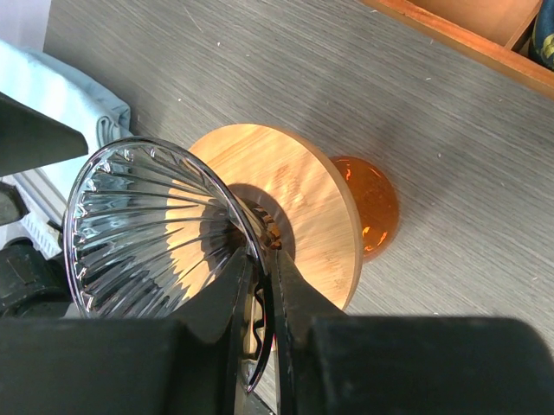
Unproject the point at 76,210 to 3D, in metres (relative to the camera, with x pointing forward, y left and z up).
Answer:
(0.157, 0.086, -0.001)

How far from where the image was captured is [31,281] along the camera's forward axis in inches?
15.28

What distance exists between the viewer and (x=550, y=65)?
185 millimetres

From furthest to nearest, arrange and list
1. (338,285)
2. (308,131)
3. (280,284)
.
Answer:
(308,131)
(338,285)
(280,284)

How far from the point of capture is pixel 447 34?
0.703ft

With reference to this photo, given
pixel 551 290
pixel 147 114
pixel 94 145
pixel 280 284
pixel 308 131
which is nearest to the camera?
pixel 280 284

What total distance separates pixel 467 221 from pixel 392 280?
0.239 feet

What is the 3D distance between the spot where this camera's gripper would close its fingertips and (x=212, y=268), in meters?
0.05

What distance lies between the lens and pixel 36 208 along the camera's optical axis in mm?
535

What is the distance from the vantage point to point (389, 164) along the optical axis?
11.40 inches

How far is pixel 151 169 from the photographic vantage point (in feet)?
0.51

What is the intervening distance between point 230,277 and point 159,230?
0.267ft

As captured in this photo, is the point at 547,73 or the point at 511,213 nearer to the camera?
the point at 547,73

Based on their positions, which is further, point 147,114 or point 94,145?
point 147,114

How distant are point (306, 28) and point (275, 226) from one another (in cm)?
20.2

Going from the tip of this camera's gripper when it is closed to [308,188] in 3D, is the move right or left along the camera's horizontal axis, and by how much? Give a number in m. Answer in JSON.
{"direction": "right", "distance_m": 0.021}

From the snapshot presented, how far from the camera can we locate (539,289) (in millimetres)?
250

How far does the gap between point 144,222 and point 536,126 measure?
0.24m

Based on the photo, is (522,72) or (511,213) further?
(511,213)

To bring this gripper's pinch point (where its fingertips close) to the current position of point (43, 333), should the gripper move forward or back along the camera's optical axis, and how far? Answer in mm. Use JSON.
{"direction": "back", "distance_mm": 117}

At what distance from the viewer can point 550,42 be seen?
0.18 meters

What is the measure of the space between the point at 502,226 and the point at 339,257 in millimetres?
153

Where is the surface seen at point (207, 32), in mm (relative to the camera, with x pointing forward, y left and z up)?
(360, 67, 169)

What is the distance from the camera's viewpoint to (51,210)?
0.51 m

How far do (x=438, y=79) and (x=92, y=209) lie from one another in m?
0.24

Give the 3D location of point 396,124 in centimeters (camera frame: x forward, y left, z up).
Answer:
(28.2, -8.9, 6.2)

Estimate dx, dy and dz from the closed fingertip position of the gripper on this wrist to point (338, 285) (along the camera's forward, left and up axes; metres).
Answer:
(0.021, -0.035, -0.016)
